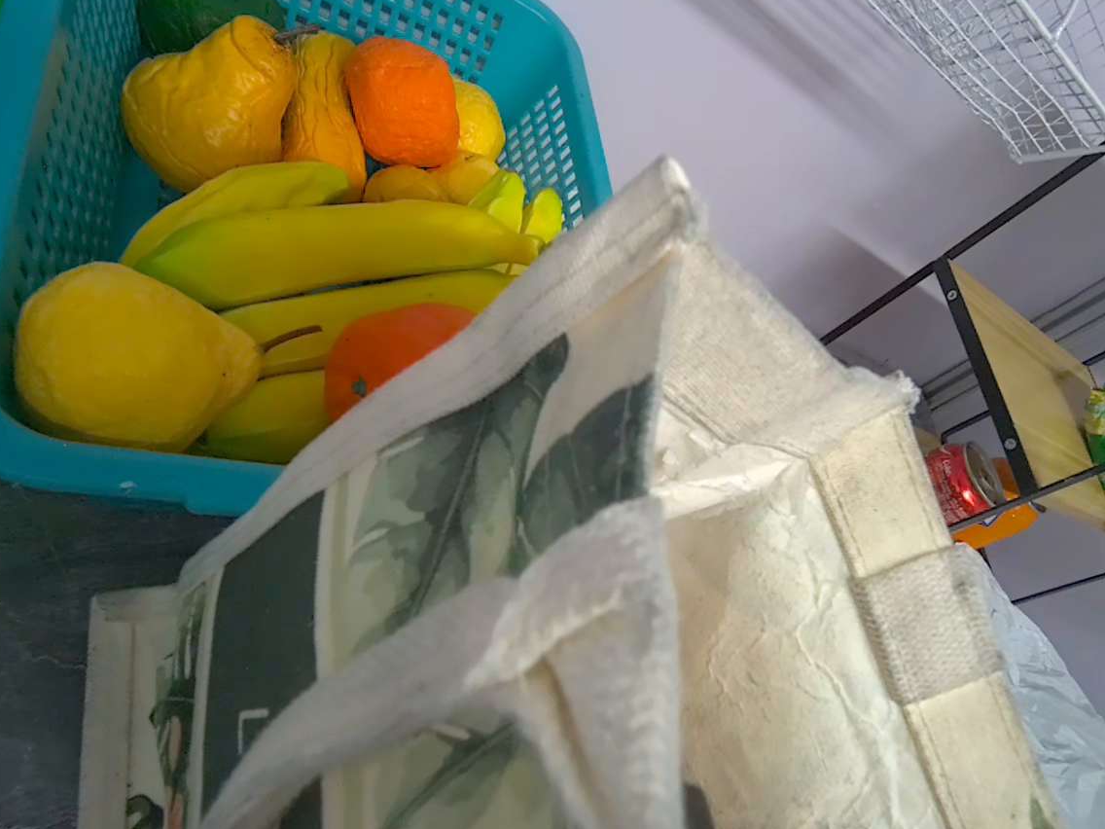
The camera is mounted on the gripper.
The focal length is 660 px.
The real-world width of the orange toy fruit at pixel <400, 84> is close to 5.7 centimetres.
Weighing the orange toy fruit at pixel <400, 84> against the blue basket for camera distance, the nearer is the blue basket.
